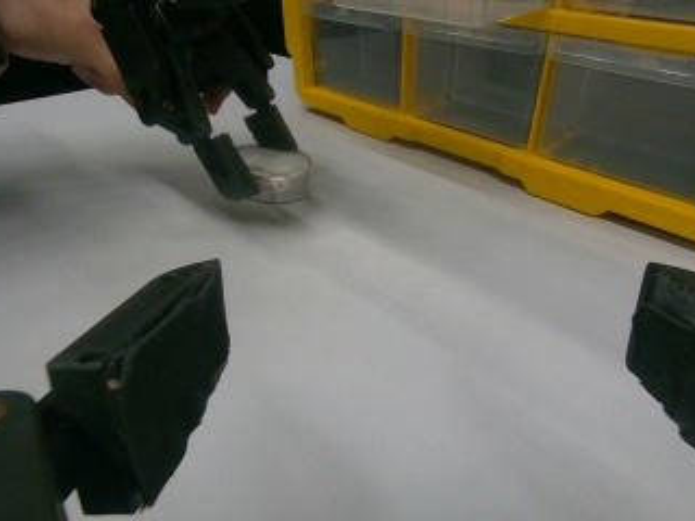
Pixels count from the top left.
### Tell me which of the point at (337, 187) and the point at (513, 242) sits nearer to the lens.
The point at (513, 242).

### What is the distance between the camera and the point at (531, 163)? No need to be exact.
329 millimetres.

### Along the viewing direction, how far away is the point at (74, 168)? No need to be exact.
398 millimetres.

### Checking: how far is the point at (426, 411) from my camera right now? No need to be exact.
195 millimetres.

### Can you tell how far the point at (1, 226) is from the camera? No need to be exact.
329 millimetres.

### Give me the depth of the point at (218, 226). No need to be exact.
319 millimetres.

